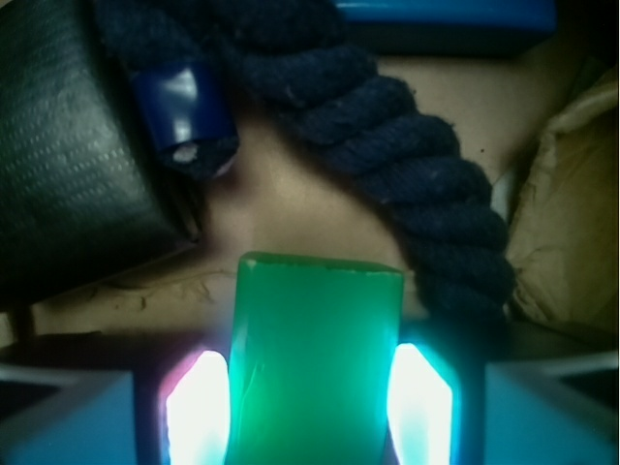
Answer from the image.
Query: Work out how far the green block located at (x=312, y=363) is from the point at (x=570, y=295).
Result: 6.4 cm
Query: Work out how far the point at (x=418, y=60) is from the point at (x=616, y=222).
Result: 6.2 cm
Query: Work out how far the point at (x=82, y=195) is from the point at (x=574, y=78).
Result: 11.5 cm
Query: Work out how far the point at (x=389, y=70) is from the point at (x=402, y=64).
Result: 0.3 cm
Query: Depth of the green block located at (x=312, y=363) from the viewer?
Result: 5.9 cm
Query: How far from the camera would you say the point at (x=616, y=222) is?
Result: 6.9 cm
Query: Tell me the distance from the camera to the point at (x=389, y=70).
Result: 7.3 cm
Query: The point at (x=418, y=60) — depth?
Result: 7.3 cm
